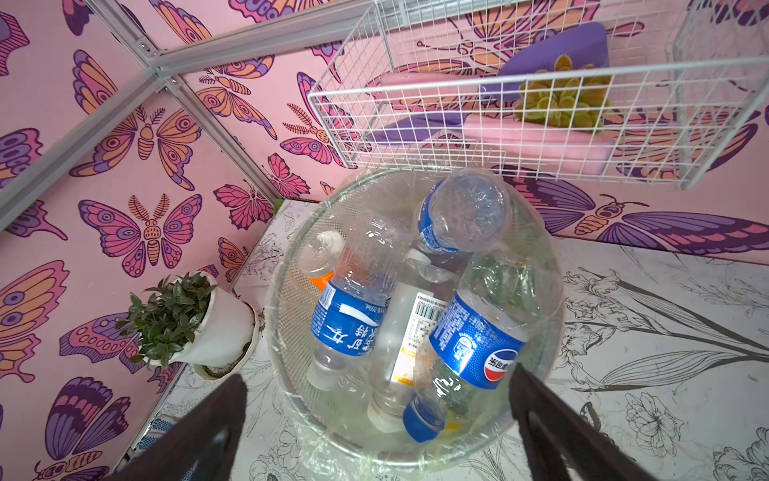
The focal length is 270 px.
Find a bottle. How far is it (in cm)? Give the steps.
Pixel: (348, 314)
Edges: (323, 290), (383, 316)
Apparent span = √((383 - 323)² + (316 - 290)²) = 65 px
Actual span ≈ 5.9 cm
Distance = focal length × actual span / apparent span = 270 × 5.9 / 65 = 24.5 cm
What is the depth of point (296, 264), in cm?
29.8
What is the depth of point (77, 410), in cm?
53.0
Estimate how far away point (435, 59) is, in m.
0.346
